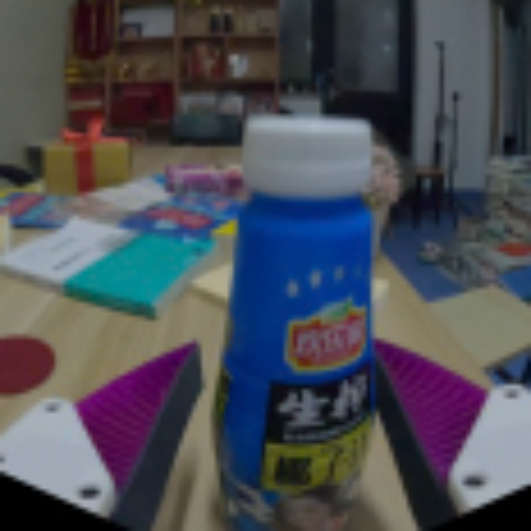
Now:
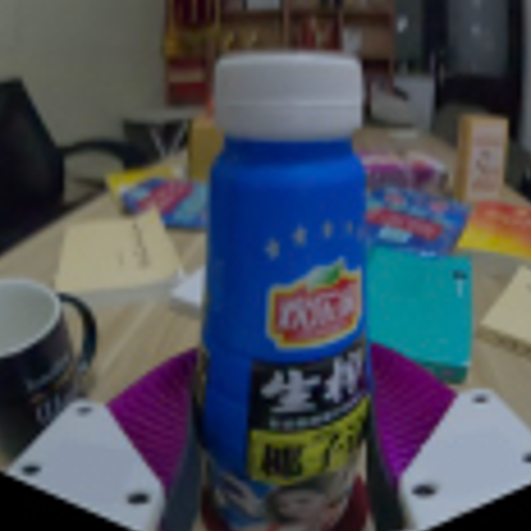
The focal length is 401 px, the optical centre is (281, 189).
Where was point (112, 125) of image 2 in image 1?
[15, 152]
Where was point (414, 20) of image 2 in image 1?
[303, 42]
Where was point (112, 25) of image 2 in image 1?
[15, 56]
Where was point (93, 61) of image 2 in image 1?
out of view
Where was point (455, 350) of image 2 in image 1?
[153, 295]
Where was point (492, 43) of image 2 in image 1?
[380, 60]
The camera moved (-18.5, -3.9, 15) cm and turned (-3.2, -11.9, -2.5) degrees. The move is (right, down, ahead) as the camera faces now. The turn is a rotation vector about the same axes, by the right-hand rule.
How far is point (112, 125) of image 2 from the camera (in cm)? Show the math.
Match in image 1: (15, 152)
Lens distortion: too large to triangulate
Depth ≈ 245.6 cm
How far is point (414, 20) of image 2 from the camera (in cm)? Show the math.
Match in image 1: (303, 42)
Lens distortion: too large to triangulate
Depth ≈ 297.7 cm
